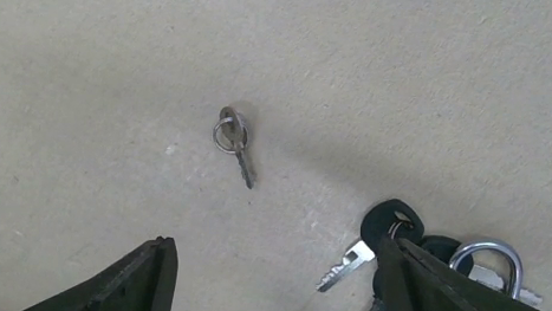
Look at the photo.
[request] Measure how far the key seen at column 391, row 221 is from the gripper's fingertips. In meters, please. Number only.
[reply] 0.072
